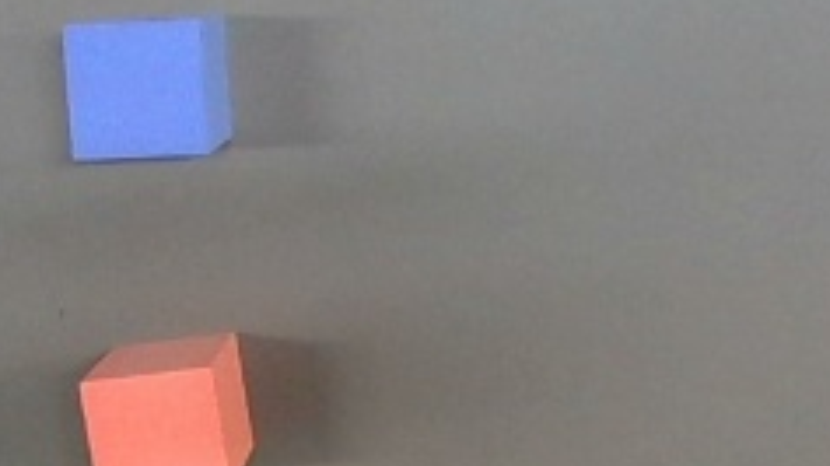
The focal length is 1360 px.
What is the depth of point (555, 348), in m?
0.677
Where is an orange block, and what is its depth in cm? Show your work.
Position in the image: (162, 401)
Opposite edges: (88, 431), (248, 409)
Size in pixels = √((248 − 88)² + (431 − 409)²) = 162 px
Actual size ≈ 7.3 cm
Distance = focal length × actual size ÷ size in pixels = 1360 × 7.3 ÷ 162 = 61.3 cm
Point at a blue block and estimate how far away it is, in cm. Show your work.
Position in the image: (148, 82)
Opposite edges: (66, 93), (227, 85)
Size in pixels = √((227 − 66)² + (93 − 85)²) = 161 px
Actual size ≈ 7.0 cm
Distance = focal length × actual size ÷ size in pixels = 1360 × 7.0 ÷ 161 = 59.1 cm
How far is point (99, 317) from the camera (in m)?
0.677
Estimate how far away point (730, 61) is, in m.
0.653
